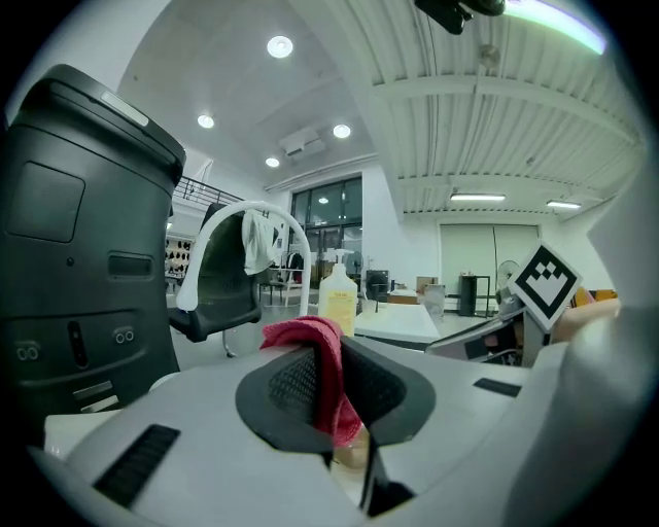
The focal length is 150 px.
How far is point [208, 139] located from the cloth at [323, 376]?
About 6.54 m, straight-line.

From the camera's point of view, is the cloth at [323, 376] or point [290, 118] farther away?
I'd go with point [290, 118].

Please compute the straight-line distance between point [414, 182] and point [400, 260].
Looks like 2.42 m.

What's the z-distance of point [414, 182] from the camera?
About 2.81 m.

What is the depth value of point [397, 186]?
About 2.81 m.

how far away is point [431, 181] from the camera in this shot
The depth is 2.65 m.

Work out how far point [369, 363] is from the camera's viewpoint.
0.07 m, roughly.

